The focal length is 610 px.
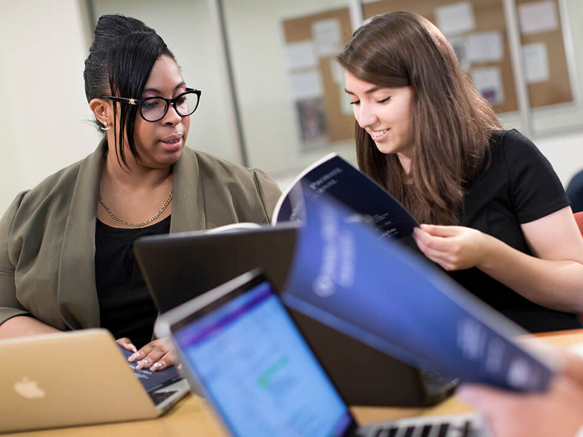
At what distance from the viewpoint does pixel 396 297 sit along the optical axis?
1.81 ft

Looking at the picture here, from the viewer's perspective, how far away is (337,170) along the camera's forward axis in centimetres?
97

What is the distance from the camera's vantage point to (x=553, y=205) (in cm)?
141

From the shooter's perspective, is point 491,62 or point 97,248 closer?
point 97,248

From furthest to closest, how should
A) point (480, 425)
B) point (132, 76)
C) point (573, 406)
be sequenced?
point (132, 76) → point (480, 425) → point (573, 406)

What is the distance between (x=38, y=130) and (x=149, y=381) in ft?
12.2

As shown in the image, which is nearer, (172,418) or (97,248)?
(172,418)

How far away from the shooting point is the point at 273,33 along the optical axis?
14.8 feet

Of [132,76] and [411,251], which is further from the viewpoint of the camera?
[132,76]

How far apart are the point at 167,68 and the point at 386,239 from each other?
925mm

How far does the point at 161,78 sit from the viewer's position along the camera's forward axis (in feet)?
5.49

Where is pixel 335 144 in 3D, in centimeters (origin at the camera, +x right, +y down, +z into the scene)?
(33, -56, 457)

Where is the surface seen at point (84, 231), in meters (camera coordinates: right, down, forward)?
(-0.58, 0.04, 1.70)

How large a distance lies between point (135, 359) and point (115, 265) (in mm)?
462

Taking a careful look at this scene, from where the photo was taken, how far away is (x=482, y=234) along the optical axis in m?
1.17

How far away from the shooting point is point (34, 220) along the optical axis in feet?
5.70

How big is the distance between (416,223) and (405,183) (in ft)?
1.89

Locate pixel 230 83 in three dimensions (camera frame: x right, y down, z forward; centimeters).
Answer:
(-46, -102, 459)

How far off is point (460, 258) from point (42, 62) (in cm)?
401

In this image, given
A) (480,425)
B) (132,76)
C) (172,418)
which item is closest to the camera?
(480,425)

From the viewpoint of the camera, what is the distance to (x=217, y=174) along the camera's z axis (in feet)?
5.91

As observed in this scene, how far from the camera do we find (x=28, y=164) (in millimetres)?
4435

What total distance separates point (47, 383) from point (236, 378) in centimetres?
48
